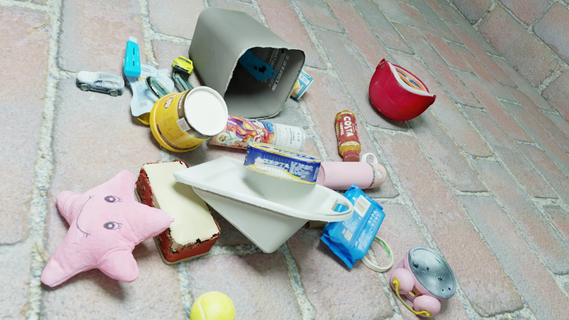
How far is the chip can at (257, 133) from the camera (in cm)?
89.6
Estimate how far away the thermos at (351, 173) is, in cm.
95.2
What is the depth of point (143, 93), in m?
0.853
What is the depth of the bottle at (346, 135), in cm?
106.5
